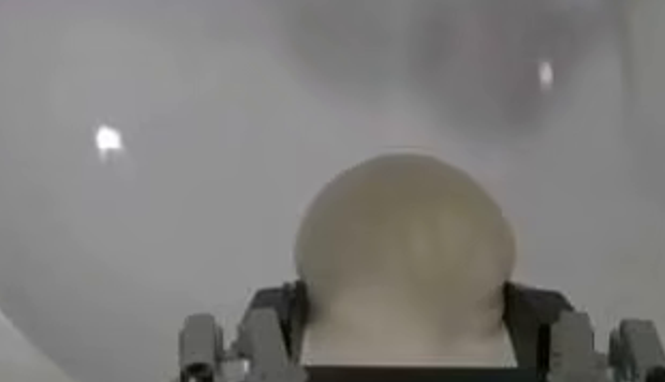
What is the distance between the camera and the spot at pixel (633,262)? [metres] Roughly 0.375 m.
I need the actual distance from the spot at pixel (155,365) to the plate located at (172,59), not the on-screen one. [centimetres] Just about 14.5 cm.
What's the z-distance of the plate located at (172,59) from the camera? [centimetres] It's 32.4 cm away.
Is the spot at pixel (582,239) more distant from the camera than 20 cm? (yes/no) Yes
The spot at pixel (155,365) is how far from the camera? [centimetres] I'd estimate 35.0 cm.
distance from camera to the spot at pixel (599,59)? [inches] Depth: 13.3 in.
